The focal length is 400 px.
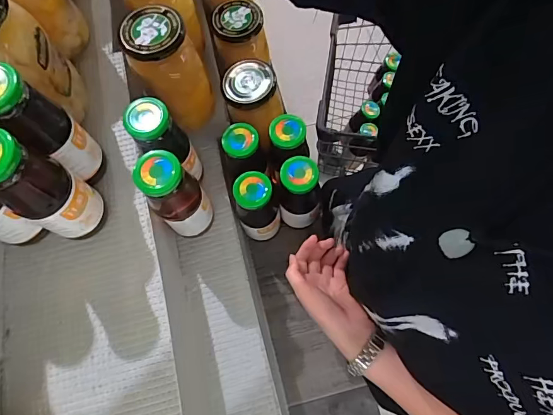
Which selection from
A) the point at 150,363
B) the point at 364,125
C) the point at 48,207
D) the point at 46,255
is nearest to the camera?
the point at 48,207

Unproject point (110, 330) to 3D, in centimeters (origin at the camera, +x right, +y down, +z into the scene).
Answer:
(-17.7, 13.2, 42.3)

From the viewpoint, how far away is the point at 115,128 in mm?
502

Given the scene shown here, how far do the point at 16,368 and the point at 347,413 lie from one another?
1.358 feet

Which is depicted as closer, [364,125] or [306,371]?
[306,371]

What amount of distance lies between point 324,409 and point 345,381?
4.8cm

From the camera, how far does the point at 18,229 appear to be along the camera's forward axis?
0.412 meters

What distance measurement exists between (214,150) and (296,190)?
171 mm

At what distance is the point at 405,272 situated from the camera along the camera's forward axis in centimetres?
35.3

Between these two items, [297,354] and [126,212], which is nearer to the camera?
[126,212]

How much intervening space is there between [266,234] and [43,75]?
1.202ft

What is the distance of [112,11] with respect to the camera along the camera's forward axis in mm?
566

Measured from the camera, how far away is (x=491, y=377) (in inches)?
10.68

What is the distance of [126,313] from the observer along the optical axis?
428mm

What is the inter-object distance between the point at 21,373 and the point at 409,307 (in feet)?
1.301

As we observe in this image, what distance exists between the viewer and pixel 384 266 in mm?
386

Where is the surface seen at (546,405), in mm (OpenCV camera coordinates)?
(164, 120, 240)

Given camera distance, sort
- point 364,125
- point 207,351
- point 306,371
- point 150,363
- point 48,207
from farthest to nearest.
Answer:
1. point 364,125
2. point 306,371
3. point 207,351
4. point 150,363
5. point 48,207

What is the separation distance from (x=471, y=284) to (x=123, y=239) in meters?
0.359

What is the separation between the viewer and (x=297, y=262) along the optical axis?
1.651 feet

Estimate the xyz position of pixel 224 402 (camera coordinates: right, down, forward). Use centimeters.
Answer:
(-6.4, 23.9, 48.6)

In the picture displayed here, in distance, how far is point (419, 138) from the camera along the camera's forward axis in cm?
27.6

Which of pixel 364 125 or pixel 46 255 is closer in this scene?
pixel 46 255
